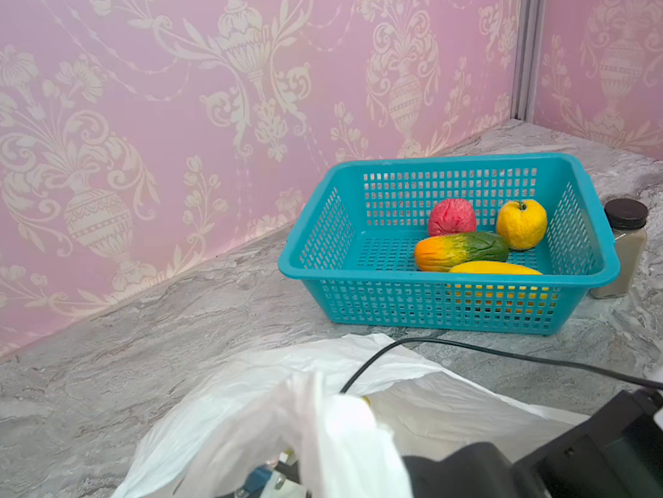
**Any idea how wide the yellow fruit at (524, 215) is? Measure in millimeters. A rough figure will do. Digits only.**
63

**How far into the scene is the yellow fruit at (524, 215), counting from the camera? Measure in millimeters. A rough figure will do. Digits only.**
547

